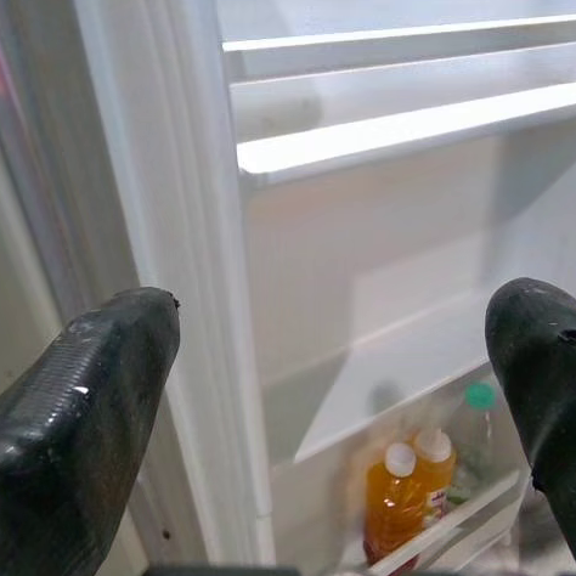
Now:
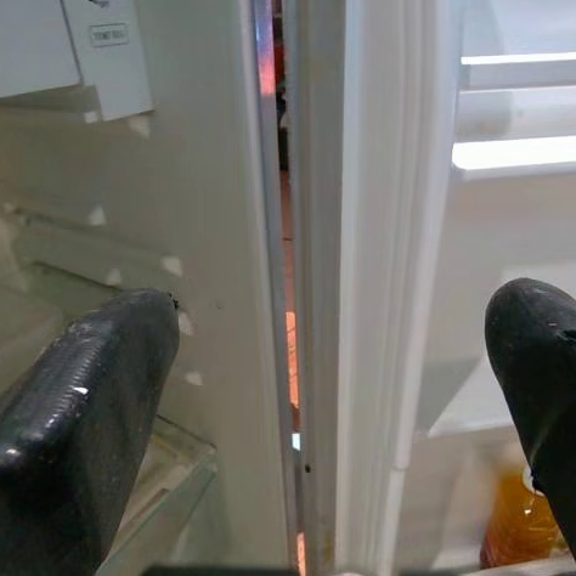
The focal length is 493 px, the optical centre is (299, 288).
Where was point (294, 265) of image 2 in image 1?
hidden
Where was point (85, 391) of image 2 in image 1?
on the gripper
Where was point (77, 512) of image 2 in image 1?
on the gripper
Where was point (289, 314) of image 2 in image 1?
hidden
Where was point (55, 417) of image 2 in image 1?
on the gripper
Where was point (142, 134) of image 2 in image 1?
out of view
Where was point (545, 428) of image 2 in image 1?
on the gripper
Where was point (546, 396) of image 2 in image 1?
on the gripper
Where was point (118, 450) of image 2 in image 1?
on the gripper
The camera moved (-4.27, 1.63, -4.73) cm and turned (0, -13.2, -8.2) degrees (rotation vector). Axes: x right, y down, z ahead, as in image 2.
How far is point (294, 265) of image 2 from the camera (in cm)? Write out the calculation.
In image 1: hidden, so can't triangulate
Depth ~ 37.1 cm
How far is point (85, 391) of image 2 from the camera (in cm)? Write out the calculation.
In image 1: it moves with the camera, so can't triangulate
Depth ~ 6.2 cm
